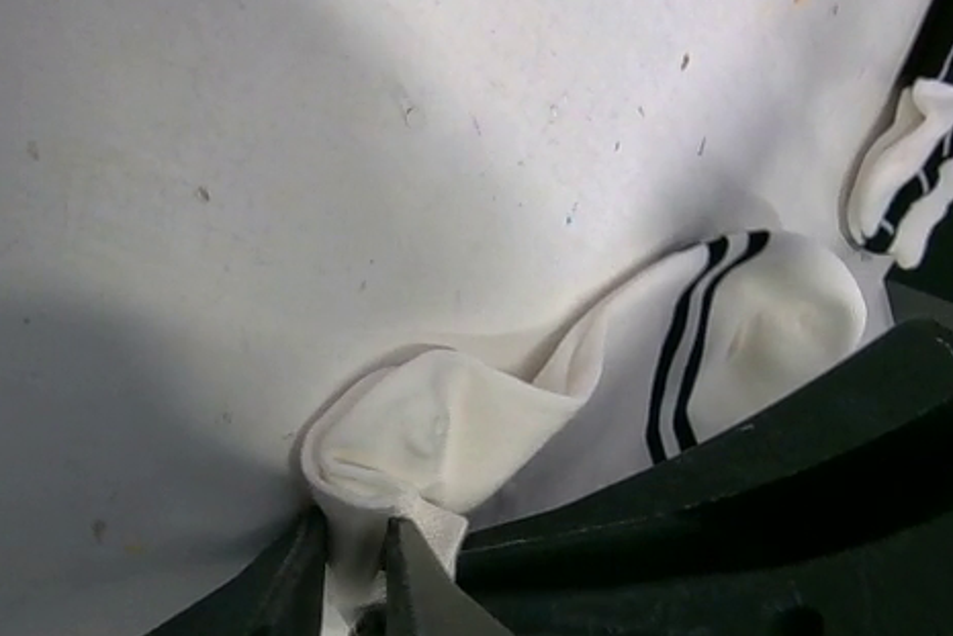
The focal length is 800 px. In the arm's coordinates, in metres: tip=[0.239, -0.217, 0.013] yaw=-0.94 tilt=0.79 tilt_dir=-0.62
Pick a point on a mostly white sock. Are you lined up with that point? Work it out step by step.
Mostly white sock: pixel (911, 191)
Spot straight below the gripper: (351, 531)
Error right in the image ≈ 0.244 m
Error up in the image ≈ 0.008 m
Image right, in the arm's axes = (cos(yaw), sin(yaw)) = (cos(-0.94), sin(-0.94)) = (0.590, -0.808)
Image up, in the arm's axes = (-sin(yaw), cos(yaw)) = (0.808, 0.590)
Move = error right × image right + error up × image up = 0.244 × (0.590, -0.808) + 0.008 × (0.808, 0.590) = (0.150, -0.192) m
Goal = tip + move = (0.239, -0.217) + (0.150, -0.192) = (0.389, -0.409) m
Length of the move = √(0.150² + (-0.192)²) = 0.244 m
Lined up (within 0.02 m)? 0.244 ≥ 0.02, so no
